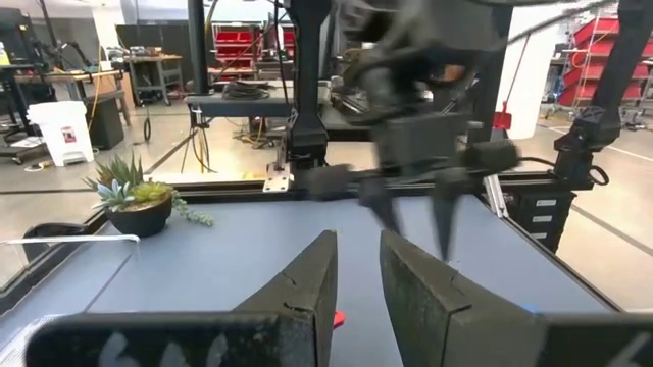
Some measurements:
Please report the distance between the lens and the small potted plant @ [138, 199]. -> 0.51 meters
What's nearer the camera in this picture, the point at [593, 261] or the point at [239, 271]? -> the point at [239, 271]
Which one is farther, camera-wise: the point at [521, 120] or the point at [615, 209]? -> the point at [521, 120]
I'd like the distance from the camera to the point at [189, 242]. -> 0.53 meters
